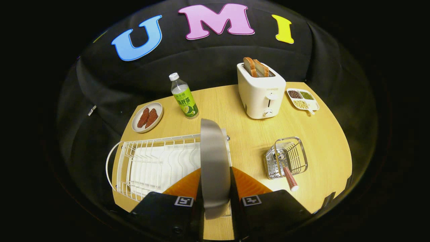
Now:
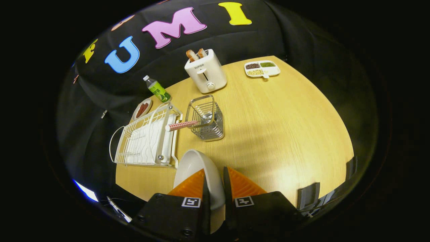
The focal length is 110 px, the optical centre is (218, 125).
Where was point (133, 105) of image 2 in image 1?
[129, 105]
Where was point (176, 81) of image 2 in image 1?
[197, 88]
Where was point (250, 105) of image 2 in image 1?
[305, 144]
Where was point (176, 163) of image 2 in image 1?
hidden
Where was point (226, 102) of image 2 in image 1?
[281, 135]
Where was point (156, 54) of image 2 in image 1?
[182, 46]
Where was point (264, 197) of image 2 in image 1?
on the gripper
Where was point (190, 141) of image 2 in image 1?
hidden
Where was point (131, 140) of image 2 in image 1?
[136, 162]
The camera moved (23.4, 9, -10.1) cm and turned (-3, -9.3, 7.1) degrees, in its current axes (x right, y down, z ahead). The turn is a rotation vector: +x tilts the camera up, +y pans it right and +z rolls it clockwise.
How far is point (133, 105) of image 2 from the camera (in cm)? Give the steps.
Match in image 1: (129, 105)
Lens distortion: too large to triangulate
Depth by eye: about 75.7 cm
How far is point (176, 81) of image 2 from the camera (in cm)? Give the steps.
Match in image 1: (197, 88)
Lens distortion: too large to triangulate
Depth by eye: about 68.7 cm
